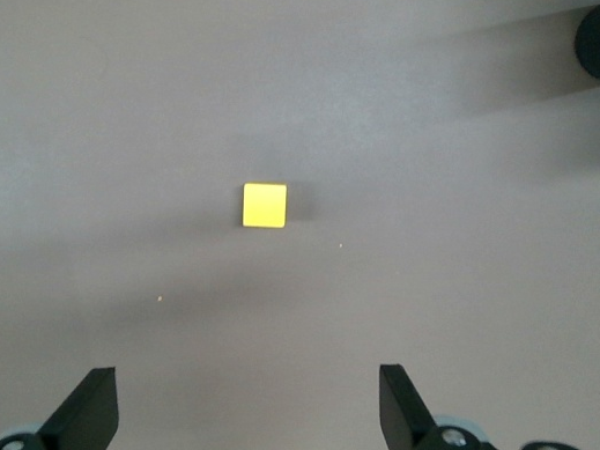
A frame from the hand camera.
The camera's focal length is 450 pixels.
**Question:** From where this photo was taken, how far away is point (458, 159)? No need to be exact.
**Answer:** ~57 cm

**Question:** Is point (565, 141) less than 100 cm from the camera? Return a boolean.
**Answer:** true

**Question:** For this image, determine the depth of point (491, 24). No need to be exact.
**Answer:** ~55 cm

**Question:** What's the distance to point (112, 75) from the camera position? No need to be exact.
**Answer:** ~54 cm

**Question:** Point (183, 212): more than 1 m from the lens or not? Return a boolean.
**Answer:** false

